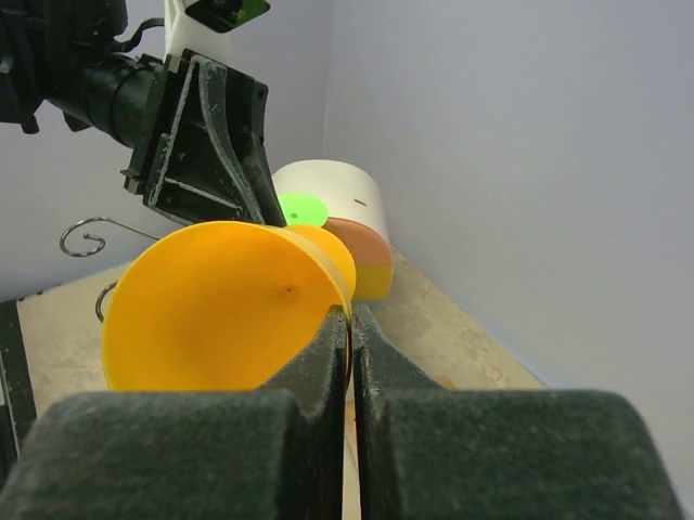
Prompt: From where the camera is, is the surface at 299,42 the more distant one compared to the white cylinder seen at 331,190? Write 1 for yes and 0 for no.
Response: 1

